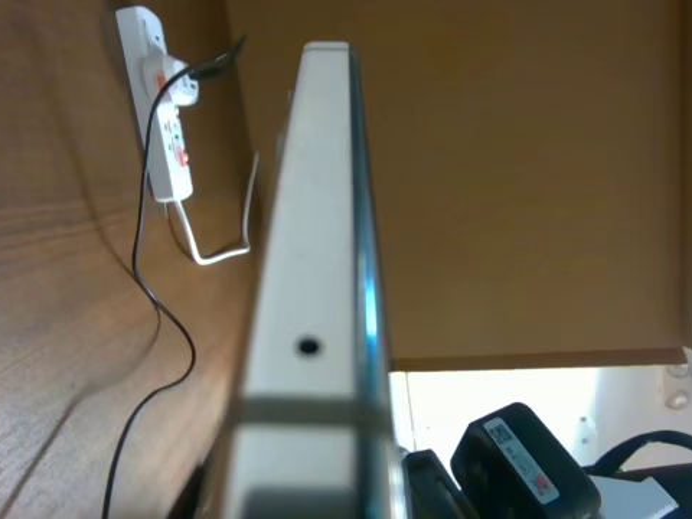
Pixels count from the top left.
The range from the camera to the spot at pixel column 524, row 58 is 84.2 cm.
The camera sees the spot at pixel column 495, row 90 at a depth of 85.8 cm.
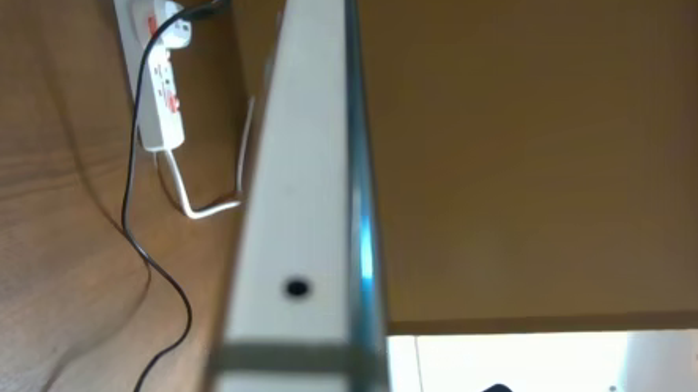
The range from the camera to the spot at pixel column 634, row 383 is 259.7 cm.
The camera sees the spot at pixel column 156, row 118 at a depth of 51.7 cm.
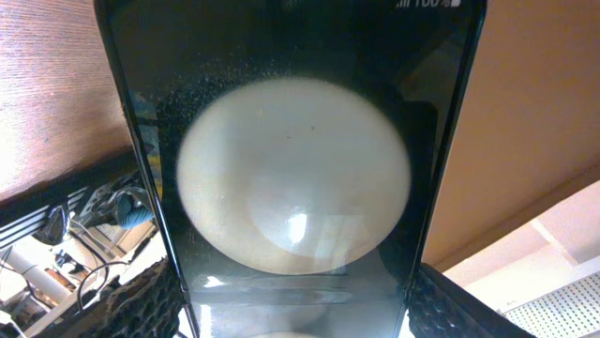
The range from the camera to the spot at pixel column 575, row 107 is 77.3 cm.
The camera sees the spot at pixel column 196, row 67 at a depth of 5.9 cm.
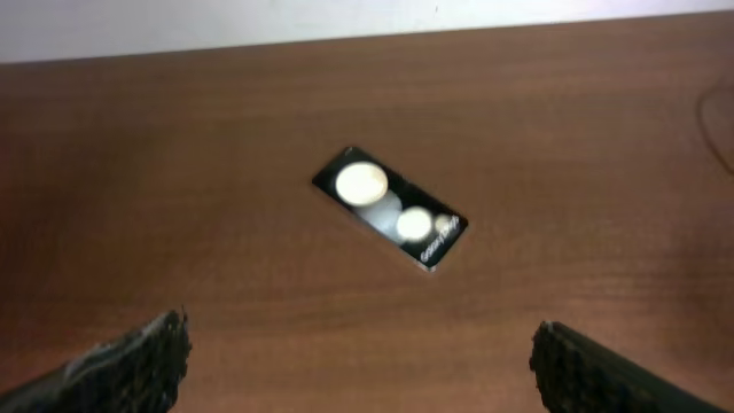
The range from the camera to the spot at pixel column 499, row 291 is 34.6 cm.
The camera sees the spot at pixel column 260, row 296 at a depth of 35.3 cm.
